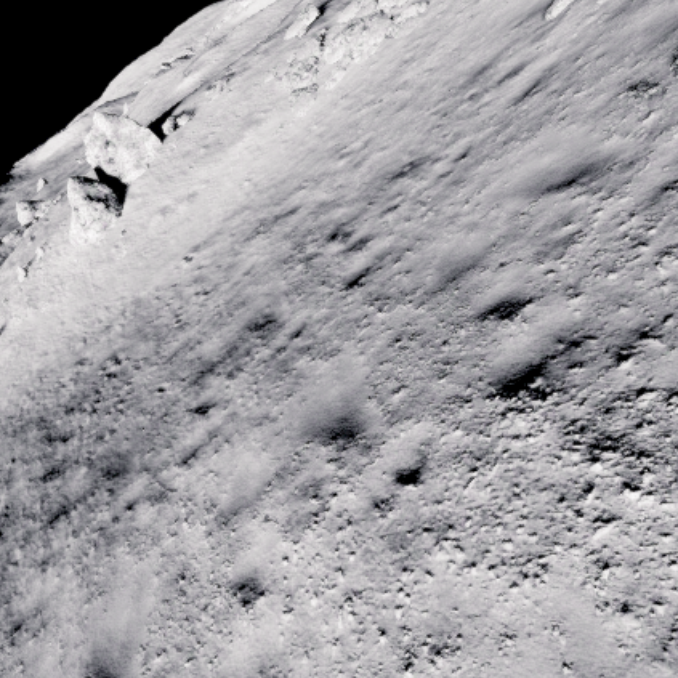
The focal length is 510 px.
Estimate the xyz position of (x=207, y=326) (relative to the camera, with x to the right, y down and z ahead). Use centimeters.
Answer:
(-320, -35, 1211)

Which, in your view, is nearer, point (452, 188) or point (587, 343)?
point (587, 343)

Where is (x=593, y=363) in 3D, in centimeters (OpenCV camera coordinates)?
(212, 16, 470)

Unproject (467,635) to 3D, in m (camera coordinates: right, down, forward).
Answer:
(0.89, 2.12, 4.21)

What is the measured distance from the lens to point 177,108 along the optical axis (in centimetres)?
2544

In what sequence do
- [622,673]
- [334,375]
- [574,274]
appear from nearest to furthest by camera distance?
[622,673]
[574,274]
[334,375]

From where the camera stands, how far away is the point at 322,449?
650cm

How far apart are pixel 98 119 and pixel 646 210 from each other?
24360mm

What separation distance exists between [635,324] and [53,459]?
13.0m

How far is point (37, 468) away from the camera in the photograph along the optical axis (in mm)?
12862

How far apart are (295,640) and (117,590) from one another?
3.89 m

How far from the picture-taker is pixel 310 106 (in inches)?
664

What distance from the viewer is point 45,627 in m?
8.35

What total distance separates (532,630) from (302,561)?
2.50 m

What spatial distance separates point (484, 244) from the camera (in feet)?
22.5

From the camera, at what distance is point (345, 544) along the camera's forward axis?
546 centimetres

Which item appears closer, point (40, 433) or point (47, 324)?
point (40, 433)

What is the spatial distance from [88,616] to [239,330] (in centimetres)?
538

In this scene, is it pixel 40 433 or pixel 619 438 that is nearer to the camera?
pixel 619 438

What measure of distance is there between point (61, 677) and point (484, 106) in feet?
36.7

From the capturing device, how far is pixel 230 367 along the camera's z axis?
992 cm

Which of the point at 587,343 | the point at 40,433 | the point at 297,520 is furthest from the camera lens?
the point at 40,433

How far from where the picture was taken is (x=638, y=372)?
14.4 ft
